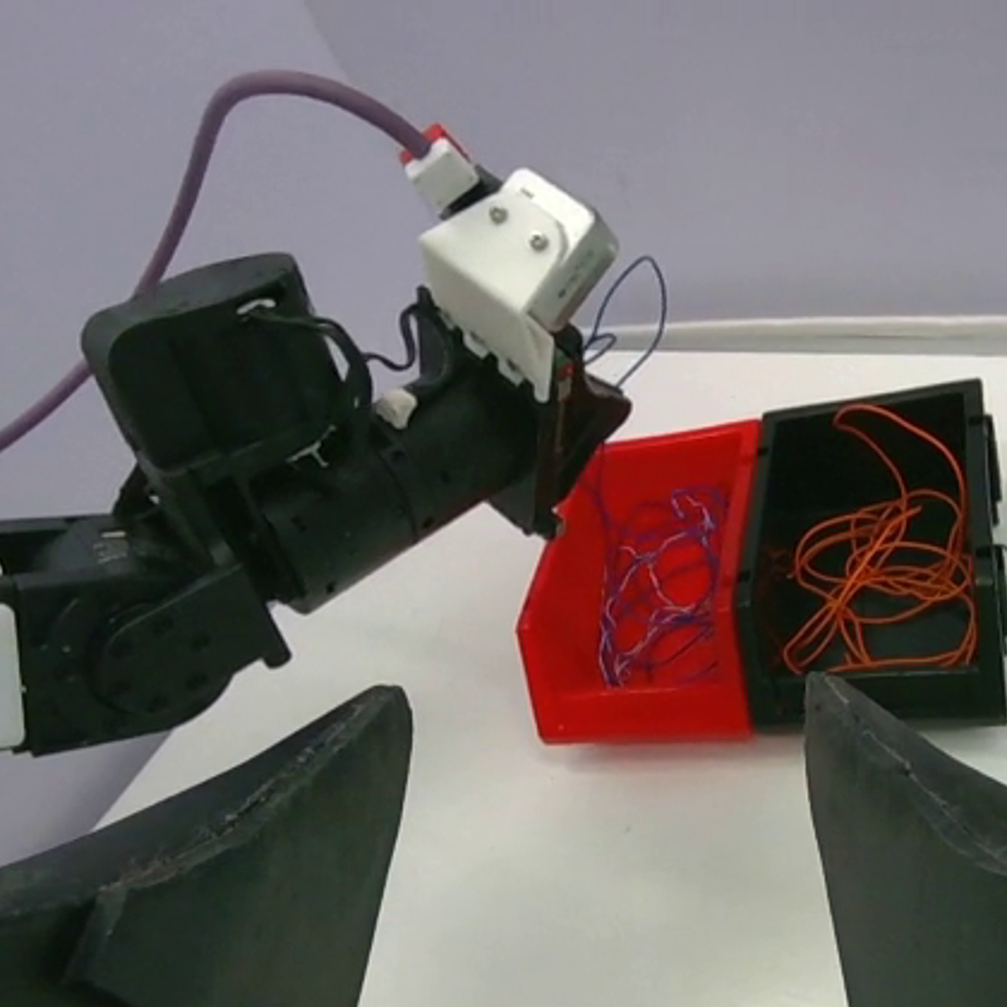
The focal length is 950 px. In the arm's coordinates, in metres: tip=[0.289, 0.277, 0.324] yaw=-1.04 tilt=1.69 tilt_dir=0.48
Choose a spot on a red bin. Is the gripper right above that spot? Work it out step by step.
Red bin: at (634, 708)
Going straight down, the gripper lands: below the picture
Error right in the picture ≈ -0.104 m
Error up in the picture ≈ 0.220 m
Picture right, in the arm's axes = (cos(yaw), sin(yaw)) = (cos(-1.04), sin(-1.04)) = (0.506, -0.862)
Picture up, in the arm's axes = (-sin(yaw), cos(yaw)) = (0.862, 0.506)
Move = error right · picture right + error up · picture up = -0.104 · (0.506, -0.862) + 0.220 · (0.862, 0.506) = (0.137, 0.201) m
Goal = tip + move = (0.289, 0.277) + (0.137, 0.201) = (0.426, 0.478) m
Length of the move = √(0.137² + 0.201²) = 0.243 m
Lined up (within 0.02 m)? 0.243 ≥ 0.02, so no
